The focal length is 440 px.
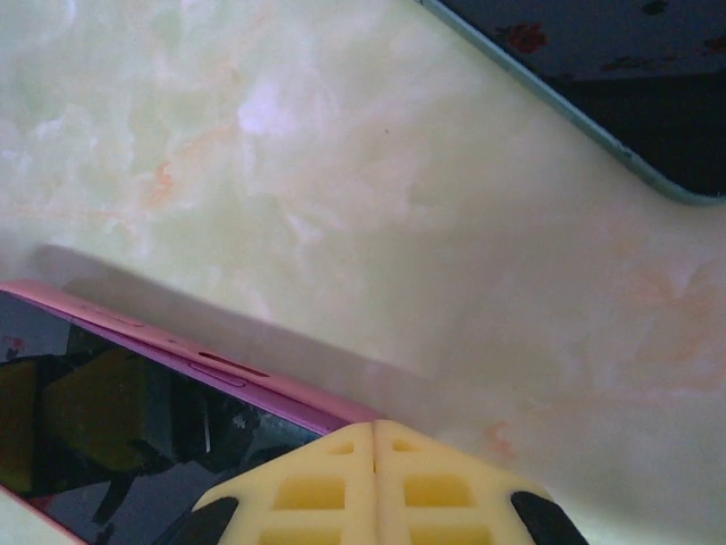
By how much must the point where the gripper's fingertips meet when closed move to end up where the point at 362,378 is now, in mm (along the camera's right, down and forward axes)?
(-3, -9, 22)

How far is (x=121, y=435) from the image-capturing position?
12.6cm

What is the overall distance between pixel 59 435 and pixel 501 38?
165mm

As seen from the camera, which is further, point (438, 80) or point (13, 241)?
point (13, 241)

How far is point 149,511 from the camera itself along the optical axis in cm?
12.5

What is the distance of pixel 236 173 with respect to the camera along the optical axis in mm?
128

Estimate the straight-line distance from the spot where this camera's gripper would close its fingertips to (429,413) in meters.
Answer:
0.021

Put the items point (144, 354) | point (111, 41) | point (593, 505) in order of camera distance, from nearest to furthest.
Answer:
point (593, 505), point (144, 354), point (111, 41)

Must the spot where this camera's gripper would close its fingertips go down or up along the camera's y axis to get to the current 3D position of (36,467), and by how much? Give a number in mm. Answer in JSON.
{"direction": "down", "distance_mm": 25}

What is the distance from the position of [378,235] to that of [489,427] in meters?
0.053

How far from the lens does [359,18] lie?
114mm

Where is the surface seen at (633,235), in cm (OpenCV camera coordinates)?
(5.6, -0.8, 9.2)

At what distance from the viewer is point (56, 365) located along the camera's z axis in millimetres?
137

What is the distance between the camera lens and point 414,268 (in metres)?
0.109

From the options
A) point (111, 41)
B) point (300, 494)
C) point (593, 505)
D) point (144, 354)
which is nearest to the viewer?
point (300, 494)

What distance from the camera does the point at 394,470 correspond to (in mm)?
71

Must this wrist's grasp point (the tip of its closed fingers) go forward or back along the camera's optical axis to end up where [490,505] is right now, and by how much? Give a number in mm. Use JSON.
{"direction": "back", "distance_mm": 32}

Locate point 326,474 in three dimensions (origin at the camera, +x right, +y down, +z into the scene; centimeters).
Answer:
(-0.6, 3.2, 7.1)

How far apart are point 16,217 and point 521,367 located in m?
0.184

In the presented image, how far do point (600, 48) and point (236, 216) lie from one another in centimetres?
9.8

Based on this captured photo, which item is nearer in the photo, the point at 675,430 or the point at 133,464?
the point at 675,430

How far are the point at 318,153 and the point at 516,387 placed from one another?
0.253 ft

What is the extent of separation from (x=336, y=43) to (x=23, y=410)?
15.0cm

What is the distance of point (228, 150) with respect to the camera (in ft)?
0.425

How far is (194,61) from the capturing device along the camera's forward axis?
134 millimetres

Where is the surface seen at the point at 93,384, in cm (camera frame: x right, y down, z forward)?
(-8.1, 3.3, 13.0)

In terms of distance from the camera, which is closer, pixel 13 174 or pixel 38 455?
pixel 38 455
